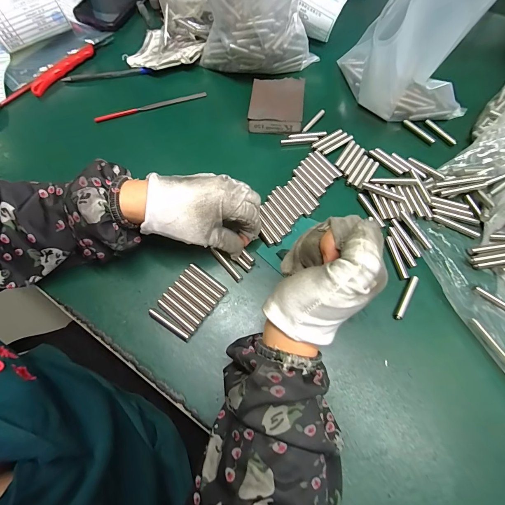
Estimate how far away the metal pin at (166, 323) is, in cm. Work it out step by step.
Endpoints: (148, 310), (188, 339)
Physical span ≈ 4.8 cm
Span in the image = √((188 - 148)² + (339 - 310)²) = 49 px
Focal length ≈ 290 px
Distance from the camera = focal length × physical span / span in the image = 290 × 4.8 / 49 = 28.4 cm
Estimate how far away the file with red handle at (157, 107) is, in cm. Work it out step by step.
Endpoints: (94, 120), (206, 93)
Physical span ≈ 16.3 cm
Span in the image = √((206 - 94)² + (120 - 93)²) = 115 px
Distance from the camera = focal length × physical span / span in the image = 290 × 16.3 / 115 = 41.1 cm
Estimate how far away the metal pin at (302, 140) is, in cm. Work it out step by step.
Endpoints: (280, 142), (318, 139)
Physical span ≈ 4.9 cm
Span in the image = √((318 - 280)² + (142 - 139)²) = 38 px
Distance from the camera = focal length × physical span / span in the image = 290 × 4.9 / 38 = 37.4 cm
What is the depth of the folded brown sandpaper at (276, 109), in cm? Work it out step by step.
Endpoints: (249, 105), (303, 105)
Physical span ≈ 7.1 cm
Span in the image = 303 - 249 = 54 px
Distance from the camera = focal length × physical span / span in the image = 290 × 7.1 / 54 = 38.1 cm
